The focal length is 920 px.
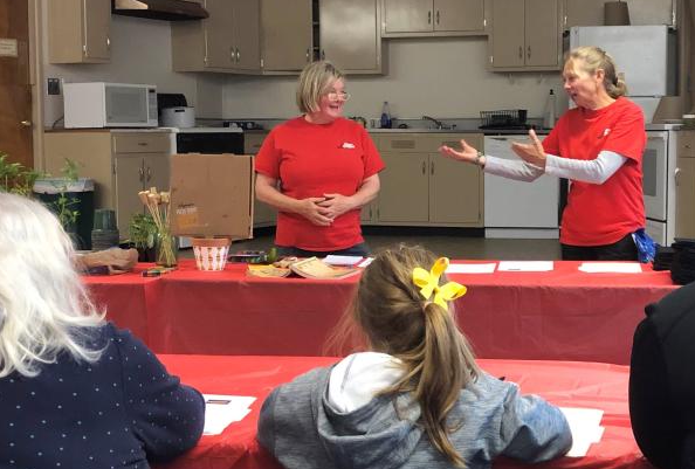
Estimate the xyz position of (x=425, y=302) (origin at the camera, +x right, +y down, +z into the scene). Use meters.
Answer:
(0.12, 0.11, 1.44)

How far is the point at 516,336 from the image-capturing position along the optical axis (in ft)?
9.44

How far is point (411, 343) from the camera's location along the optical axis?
4.75ft

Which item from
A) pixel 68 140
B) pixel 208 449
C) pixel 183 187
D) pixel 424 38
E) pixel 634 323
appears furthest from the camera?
pixel 424 38

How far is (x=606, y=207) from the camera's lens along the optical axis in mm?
3208

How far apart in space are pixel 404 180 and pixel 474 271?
17.4 ft

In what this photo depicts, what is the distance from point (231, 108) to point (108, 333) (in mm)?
8097

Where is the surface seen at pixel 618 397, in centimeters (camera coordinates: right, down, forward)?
(53, 32, 178)

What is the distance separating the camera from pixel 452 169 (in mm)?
8214

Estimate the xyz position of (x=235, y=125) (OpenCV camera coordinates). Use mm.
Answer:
(-1028, -1010, 8639)

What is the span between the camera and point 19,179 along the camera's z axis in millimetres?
4526

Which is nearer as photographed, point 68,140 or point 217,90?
point 68,140

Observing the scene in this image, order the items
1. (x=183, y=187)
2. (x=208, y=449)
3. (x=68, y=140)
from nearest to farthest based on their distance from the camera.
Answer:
(x=208, y=449), (x=183, y=187), (x=68, y=140)

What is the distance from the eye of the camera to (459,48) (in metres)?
8.78

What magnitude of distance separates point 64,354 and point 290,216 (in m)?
2.16

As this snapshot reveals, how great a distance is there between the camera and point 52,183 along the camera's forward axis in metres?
6.79

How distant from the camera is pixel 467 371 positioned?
1429 mm

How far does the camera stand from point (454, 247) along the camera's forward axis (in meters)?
7.69

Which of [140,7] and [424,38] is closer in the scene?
[140,7]

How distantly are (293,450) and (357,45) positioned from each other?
24.7ft

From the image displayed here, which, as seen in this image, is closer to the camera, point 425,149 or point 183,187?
point 183,187

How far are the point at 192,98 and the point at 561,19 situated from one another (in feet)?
11.5

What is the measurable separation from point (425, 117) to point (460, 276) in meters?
6.09
